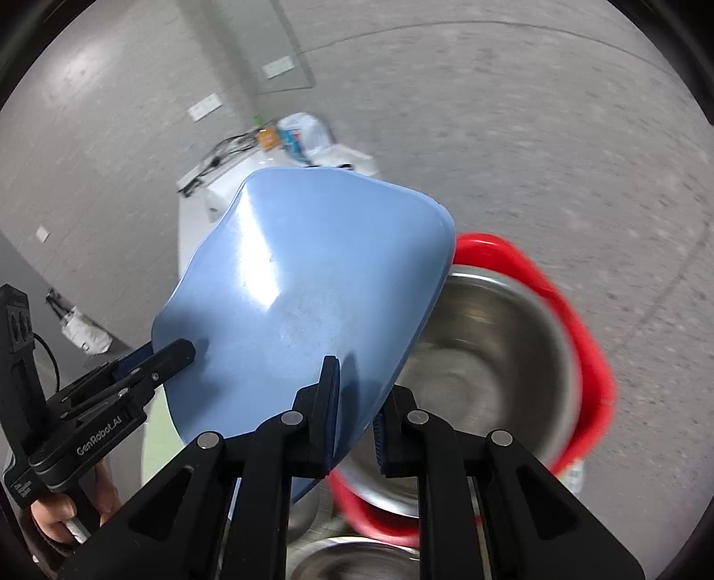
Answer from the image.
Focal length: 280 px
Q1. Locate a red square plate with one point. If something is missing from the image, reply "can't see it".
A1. can't see it

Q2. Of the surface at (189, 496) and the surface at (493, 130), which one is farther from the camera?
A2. the surface at (493, 130)

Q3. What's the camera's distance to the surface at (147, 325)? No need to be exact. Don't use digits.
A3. one thousand six hundred fifty millimetres

